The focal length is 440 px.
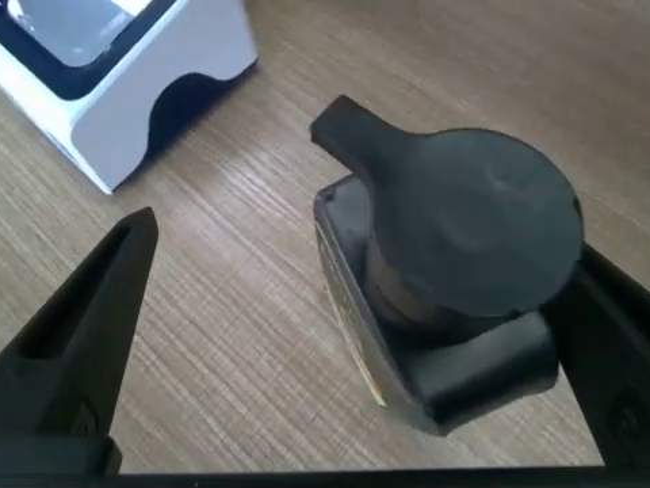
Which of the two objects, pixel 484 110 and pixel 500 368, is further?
pixel 484 110

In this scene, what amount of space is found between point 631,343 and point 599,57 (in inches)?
9.15

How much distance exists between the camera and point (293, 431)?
18.4cm

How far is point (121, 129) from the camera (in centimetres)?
19.1

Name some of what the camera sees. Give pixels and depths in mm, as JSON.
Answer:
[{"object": "scanner", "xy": [121, 82], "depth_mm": 177}]

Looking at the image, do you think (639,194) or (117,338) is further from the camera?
(639,194)

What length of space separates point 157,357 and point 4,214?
4.56 inches

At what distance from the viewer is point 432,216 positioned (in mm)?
70

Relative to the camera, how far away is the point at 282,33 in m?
0.257

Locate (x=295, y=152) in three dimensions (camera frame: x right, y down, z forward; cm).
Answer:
(-1.6, -4.8, 23.0)

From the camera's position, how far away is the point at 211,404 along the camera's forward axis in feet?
0.614

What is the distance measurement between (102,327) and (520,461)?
6.70 inches

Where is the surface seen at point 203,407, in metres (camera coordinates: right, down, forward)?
(-0.052, 0.070, 0.187)

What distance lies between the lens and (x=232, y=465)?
17.9 cm

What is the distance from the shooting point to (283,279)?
0.677ft

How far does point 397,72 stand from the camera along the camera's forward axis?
0.248m

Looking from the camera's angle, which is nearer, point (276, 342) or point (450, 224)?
point (450, 224)

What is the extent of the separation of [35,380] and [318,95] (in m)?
0.209
